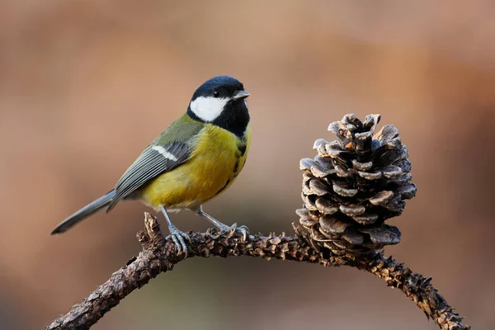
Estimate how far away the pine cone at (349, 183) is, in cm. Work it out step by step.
Edge pixels: (352, 113), (352, 252)
Physical span ≈ 7.1 cm
Apparent span = 252 - 113 = 139 px
Focal length ≈ 6920 px
Distance from the camera = focal length * physical span / apparent span = 6920 * 7.1 / 139 = 353.5 cm
